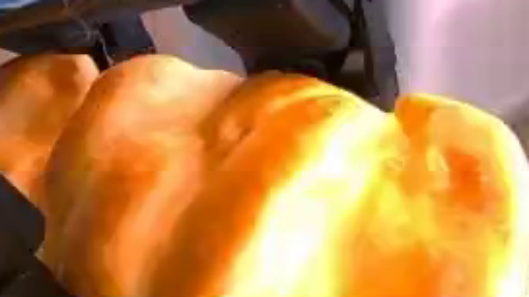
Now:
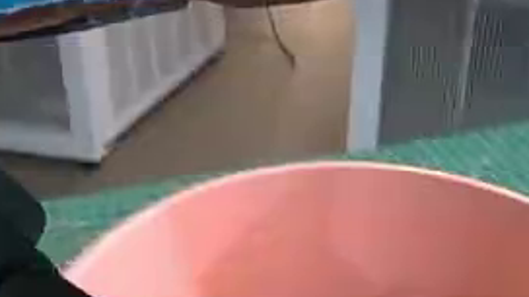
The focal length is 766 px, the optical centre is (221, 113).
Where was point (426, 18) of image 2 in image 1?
out of view
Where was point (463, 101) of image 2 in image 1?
out of view
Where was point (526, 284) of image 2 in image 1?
out of view
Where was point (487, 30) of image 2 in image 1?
out of view
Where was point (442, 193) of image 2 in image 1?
out of view
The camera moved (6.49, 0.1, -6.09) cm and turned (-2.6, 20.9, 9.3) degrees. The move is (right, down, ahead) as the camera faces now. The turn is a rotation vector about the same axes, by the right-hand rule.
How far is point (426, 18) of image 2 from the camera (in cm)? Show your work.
In image 1: out of view, so can't triangulate
Depth ≈ 122.4 cm
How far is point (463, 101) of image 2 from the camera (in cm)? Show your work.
In image 1: out of view, so can't triangulate
Depth ≈ 129.0 cm
